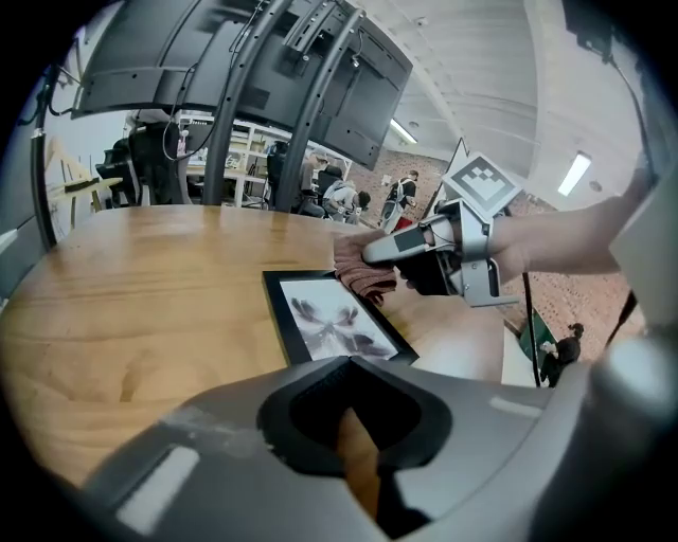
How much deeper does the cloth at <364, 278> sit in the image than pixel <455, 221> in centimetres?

5.1cm farther.

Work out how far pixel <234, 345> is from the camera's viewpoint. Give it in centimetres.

Its depth is about 10.5cm.

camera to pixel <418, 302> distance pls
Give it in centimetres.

Depth: 25.4cm.

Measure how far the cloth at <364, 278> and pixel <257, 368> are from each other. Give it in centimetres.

Roughly 14.4cm in a straight line.

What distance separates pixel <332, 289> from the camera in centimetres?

Roughly 19.1cm.

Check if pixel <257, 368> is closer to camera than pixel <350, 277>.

yes

